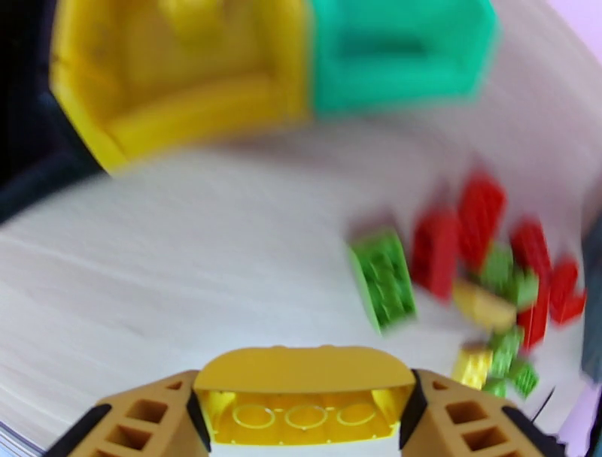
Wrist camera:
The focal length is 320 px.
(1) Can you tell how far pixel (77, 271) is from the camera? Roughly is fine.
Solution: 7 in
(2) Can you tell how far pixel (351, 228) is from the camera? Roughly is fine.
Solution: 8 in
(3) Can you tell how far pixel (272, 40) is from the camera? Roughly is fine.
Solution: 6 in
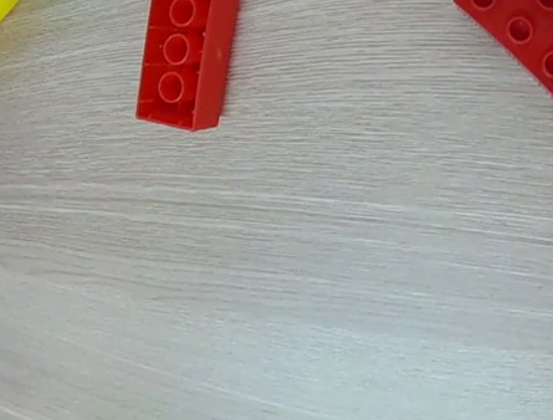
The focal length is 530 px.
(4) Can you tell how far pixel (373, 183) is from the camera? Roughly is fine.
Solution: 8 in
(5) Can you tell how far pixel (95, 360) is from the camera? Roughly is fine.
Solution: 12 in
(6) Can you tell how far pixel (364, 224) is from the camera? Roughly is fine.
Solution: 8 in
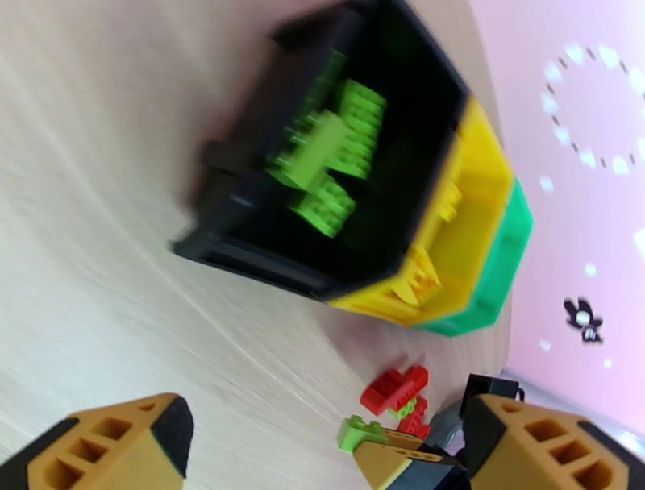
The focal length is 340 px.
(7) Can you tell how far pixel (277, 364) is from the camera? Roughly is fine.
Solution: 11 in
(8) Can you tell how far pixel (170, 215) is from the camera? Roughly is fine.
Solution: 7 in
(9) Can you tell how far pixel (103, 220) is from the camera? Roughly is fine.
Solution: 6 in
